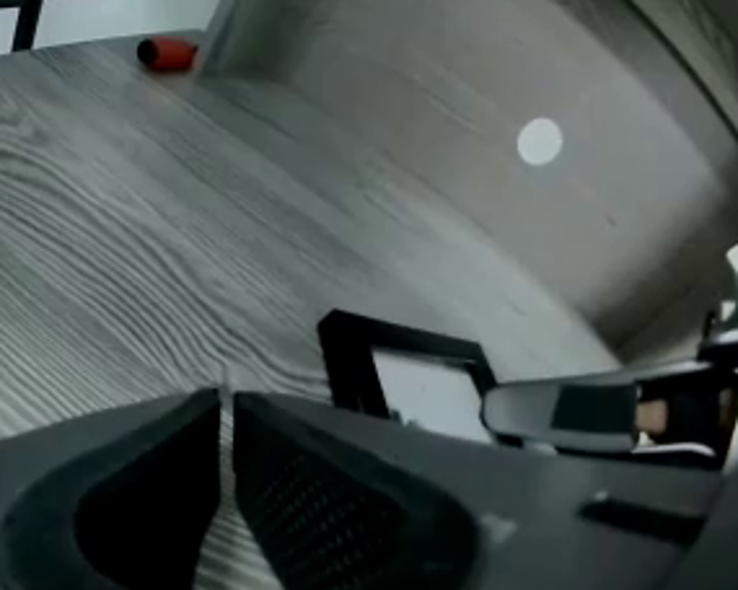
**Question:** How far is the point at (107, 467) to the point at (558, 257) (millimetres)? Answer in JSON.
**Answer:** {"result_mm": 510}

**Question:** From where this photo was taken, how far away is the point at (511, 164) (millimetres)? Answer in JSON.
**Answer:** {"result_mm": 422}

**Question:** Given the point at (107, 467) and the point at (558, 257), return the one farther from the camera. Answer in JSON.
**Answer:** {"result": "point at (558, 257)"}

